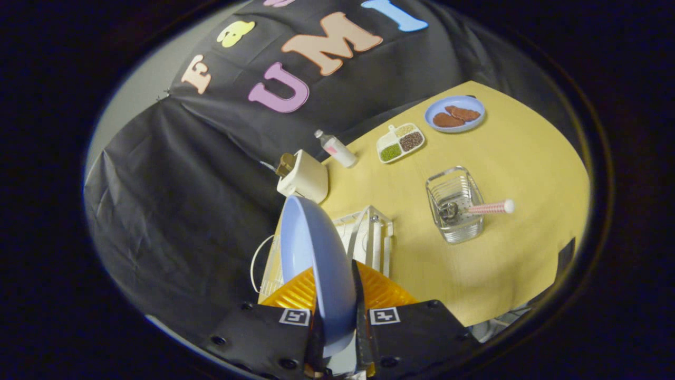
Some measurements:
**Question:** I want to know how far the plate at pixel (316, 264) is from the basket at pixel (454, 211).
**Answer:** 27.0 centimeters.

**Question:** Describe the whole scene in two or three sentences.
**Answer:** A wide fisheye view shows a gripper holding a blue dish over a light yellow table. On the table are a wire basket, a divided dish of small items, a plate of brown food, a small bottle, a white rack and a white toaster-like object. Black cloth hangs behind it, with colourful letters on it.

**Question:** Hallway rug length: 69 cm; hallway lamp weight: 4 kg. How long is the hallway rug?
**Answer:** The hallway rug is 69 cm long.

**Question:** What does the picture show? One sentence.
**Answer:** A gripper with orange fingers holds a blue dish above a yellow table set with food, a bottle, a toaster-like object and wire racks.

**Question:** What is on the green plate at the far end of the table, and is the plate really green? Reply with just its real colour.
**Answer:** Blue

